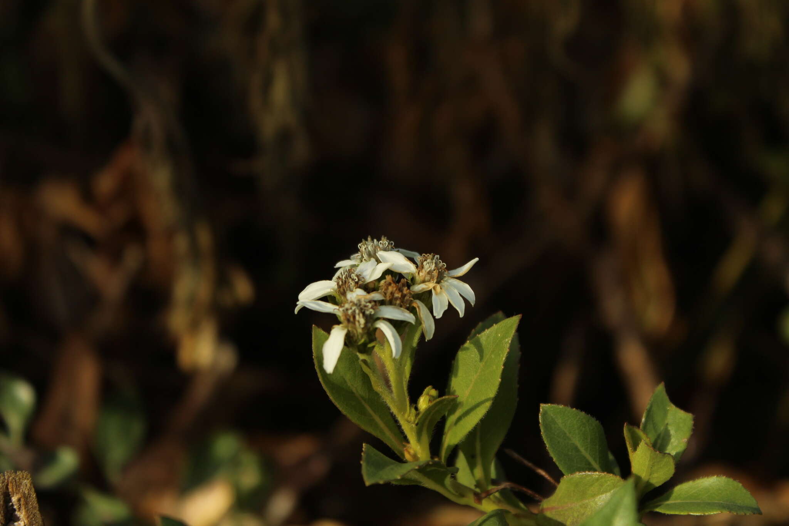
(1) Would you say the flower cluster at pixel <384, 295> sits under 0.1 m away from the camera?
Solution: No.
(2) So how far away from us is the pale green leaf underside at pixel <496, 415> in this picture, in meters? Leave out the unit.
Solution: 0.228
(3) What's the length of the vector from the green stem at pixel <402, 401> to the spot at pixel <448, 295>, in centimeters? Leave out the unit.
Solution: 2.2
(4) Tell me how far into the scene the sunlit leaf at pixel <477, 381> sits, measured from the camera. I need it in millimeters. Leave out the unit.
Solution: 207
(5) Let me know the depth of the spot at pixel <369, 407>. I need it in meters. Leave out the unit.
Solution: 0.209
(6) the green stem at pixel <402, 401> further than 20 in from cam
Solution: No.
